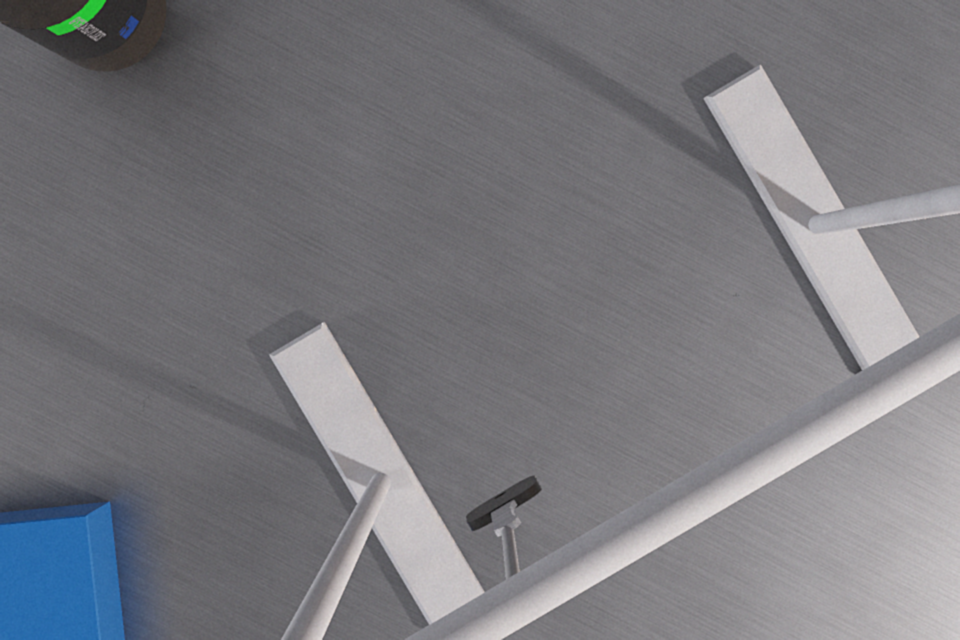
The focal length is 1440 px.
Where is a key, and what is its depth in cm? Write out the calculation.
Position in the image: (503, 506)
Edge pixels: (474, 530), (539, 491)
Span in the image = √((539 − 474)² + (530 − 491)²) = 76 px
Physical span ≈ 2.1 cm
Distance = focal length × physical span / span in the image = 1440 × 2.1 / 76 = 39.8 cm
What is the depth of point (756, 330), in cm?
70.2
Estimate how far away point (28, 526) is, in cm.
66.2
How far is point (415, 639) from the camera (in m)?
0.280
